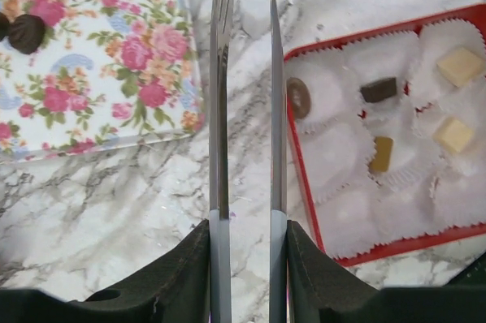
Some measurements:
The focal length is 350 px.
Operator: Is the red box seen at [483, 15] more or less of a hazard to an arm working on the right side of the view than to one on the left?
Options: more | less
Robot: more
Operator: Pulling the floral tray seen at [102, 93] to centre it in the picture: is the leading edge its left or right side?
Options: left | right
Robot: right
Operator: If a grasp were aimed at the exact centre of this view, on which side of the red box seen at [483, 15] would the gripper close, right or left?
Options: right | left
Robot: left
